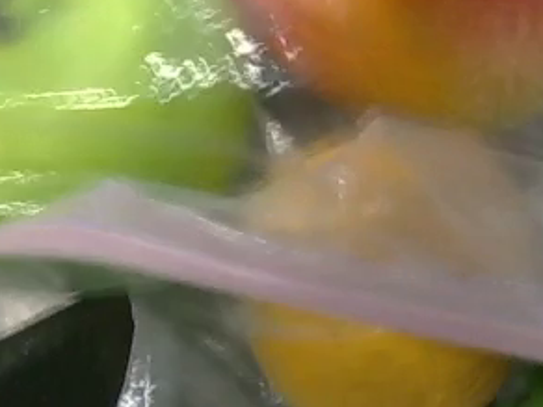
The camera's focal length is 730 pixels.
For this image, determine the depth of pixel x=60, y=75. In centimeters, please. Number only.
Answer: 14.4
Estimate the distance from the camera to pixel x=108, y=80. In centimeters, please. Number only.
Answer: 14.3
Let me know the depth of pixel x=436, y=396. In centimeters, please. Number only.
Answer: 13.4
So is pixel x=131, y=99 further from the camera than 20 cm, would you say? (Y/N)
Answer: N
Pixel x=103, y=75 — depth (centimeters)? Number only.
Answer: 14.4
How far is pixel x=506, y=15 from me, looking through this camera (centimeters)? Number only.
Answer: 15.1
Give me the range from the camera to pixel x=382, y=13. In centimeters, please. Number only.
Answer: 14.6
